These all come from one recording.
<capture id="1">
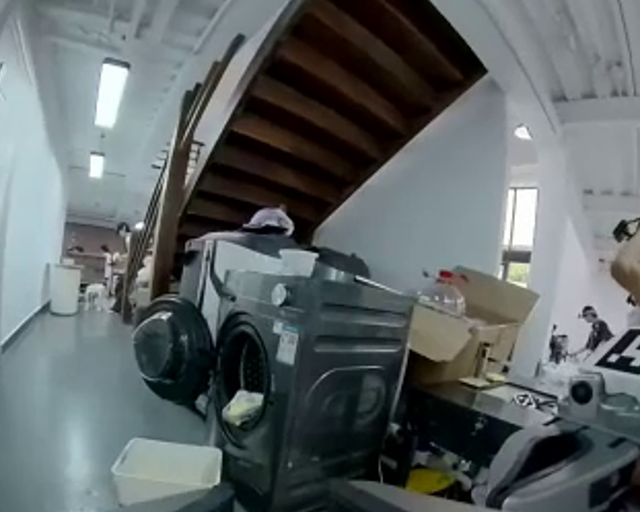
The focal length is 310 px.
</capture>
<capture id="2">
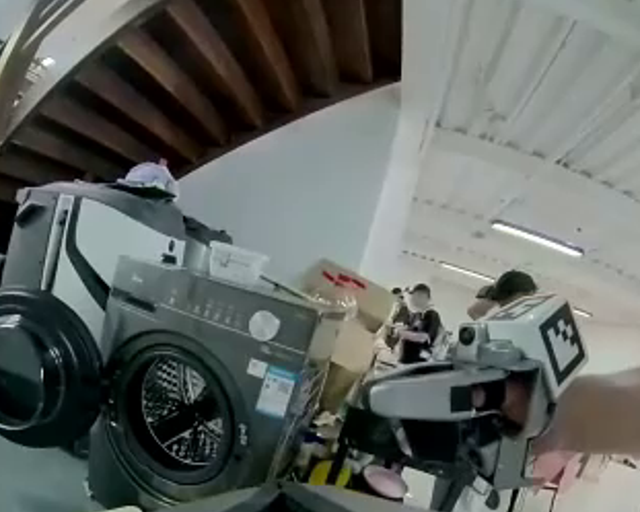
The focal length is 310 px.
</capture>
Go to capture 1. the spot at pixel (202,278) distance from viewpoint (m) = 1.6
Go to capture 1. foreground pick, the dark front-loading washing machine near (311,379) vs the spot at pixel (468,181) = dark front-loading washing machine near (311,379)
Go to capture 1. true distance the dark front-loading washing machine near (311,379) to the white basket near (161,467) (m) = 0.8
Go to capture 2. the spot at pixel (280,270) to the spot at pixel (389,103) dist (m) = 1.5
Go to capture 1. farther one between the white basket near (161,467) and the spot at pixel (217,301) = spot at pixel (217,301)
